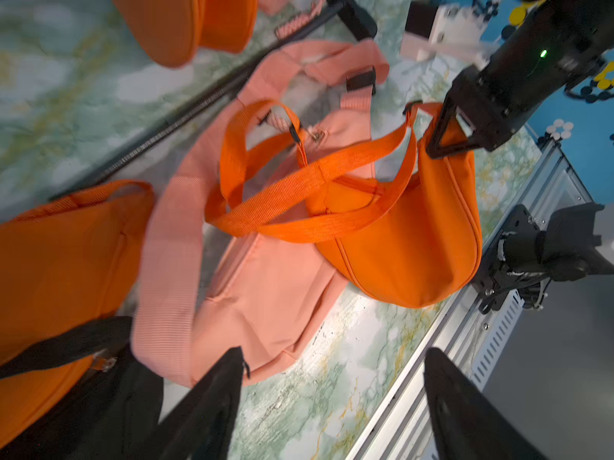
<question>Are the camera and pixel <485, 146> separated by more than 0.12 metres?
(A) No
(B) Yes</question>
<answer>(B) Yes</answer>
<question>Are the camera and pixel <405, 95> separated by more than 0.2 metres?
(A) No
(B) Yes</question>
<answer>(B) Yes</answer>
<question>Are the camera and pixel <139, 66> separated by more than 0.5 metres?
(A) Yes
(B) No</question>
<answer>(B) No</answer>
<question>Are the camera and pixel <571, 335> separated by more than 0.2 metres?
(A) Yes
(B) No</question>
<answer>(A) Yes</answer>
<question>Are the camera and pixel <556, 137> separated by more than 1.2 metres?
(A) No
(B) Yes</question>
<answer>(A) No</answer>
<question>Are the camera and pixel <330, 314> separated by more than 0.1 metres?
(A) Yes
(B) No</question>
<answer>(A) Yes</answer>
